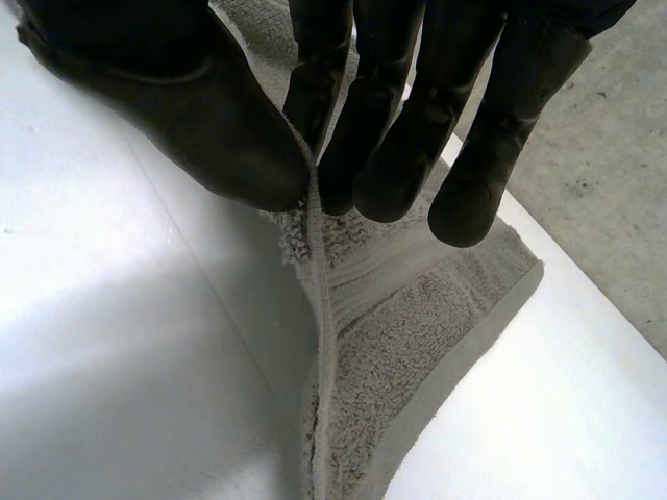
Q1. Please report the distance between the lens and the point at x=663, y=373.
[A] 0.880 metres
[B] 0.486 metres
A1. [B] 0.486 metres

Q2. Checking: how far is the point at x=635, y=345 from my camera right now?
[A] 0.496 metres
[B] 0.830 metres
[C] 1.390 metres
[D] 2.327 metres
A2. [A] 0.496 metres

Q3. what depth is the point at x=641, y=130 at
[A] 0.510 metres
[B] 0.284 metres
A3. [A] 0.510 metres

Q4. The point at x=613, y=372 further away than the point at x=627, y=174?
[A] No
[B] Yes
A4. [A] No

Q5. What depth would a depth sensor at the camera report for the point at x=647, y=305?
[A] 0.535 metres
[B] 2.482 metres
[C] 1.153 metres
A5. [A] 0.535 metres

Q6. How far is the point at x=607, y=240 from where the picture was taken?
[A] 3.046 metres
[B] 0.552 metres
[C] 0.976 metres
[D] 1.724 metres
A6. [B] 0.552 metres

